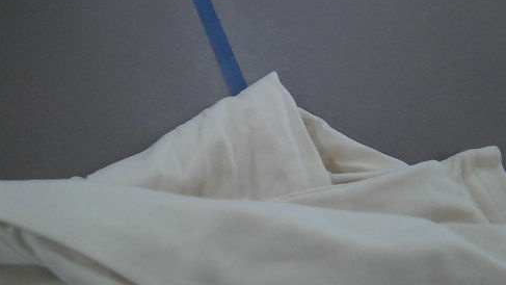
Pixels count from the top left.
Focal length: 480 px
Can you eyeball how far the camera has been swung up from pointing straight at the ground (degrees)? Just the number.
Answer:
33
